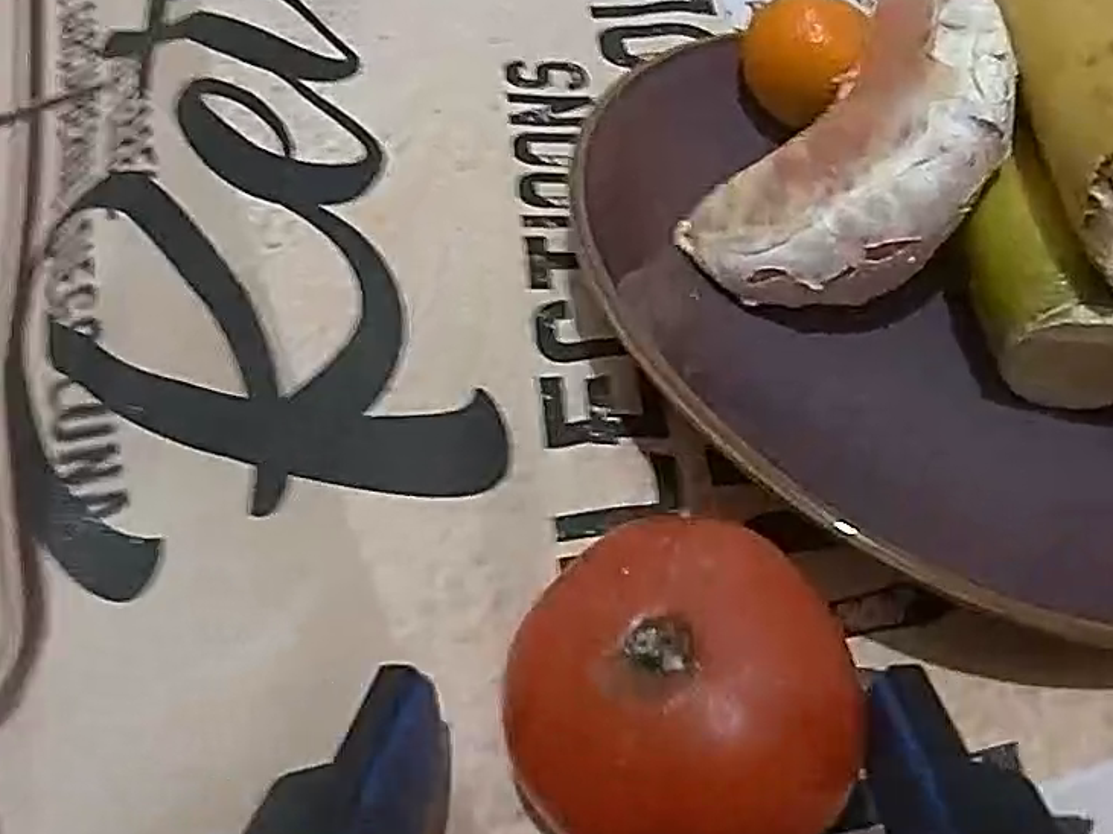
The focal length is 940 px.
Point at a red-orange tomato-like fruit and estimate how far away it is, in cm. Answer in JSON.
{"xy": [682, 705], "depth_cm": 10.3}
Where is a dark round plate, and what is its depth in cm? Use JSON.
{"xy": [1089, 527], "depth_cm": 16.3}
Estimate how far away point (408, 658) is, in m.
0.14
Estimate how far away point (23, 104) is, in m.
0.21
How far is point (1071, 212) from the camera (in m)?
0.16
